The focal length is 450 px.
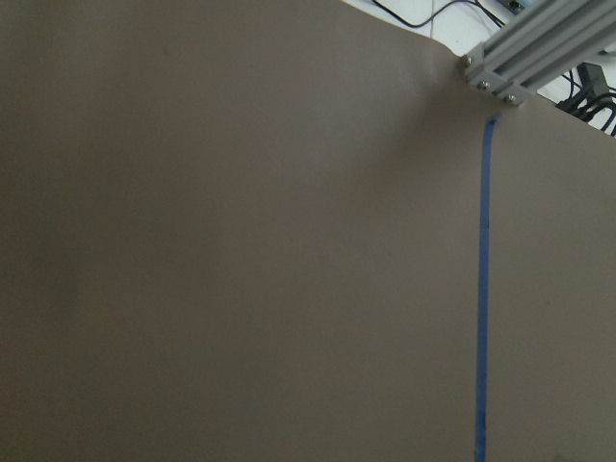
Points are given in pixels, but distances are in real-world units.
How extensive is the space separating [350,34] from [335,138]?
10.1cm

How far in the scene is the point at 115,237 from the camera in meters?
0.251

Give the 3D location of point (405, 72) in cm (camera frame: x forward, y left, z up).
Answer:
(38.3, -8.3, 13.8)

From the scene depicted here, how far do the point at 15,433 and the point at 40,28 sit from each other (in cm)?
22.6

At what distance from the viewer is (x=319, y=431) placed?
268mm

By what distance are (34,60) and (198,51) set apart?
10.0cm

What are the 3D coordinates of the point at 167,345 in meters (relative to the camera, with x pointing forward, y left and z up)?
(0.247, 0.077, -0.061)

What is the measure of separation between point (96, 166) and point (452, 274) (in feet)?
0.848

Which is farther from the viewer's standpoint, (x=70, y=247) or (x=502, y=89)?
(x=502, y=89)

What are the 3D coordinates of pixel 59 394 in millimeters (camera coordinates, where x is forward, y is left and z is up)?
(220, 123, -79)

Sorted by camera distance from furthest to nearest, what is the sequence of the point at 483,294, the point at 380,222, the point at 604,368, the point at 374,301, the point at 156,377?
1. the point at 604,368
2. the point at 483,294
3. the point at 380,222
4. the point at 374,301
5. the point at 156,377

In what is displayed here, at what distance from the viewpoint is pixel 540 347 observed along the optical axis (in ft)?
1.190

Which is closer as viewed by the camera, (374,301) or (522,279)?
(374,301)

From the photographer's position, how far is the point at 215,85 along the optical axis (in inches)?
12.00

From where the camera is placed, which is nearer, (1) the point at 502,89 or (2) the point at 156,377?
(2) the point at 156,377

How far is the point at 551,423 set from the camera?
0.346 m

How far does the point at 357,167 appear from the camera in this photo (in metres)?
0.334

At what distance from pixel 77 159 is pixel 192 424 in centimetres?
16.2

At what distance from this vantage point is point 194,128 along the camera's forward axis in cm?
29.0

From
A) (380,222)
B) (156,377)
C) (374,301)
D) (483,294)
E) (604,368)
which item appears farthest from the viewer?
(604,368)

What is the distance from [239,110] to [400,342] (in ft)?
0.638

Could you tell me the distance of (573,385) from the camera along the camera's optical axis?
0.367m

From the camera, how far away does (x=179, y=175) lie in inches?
10.89
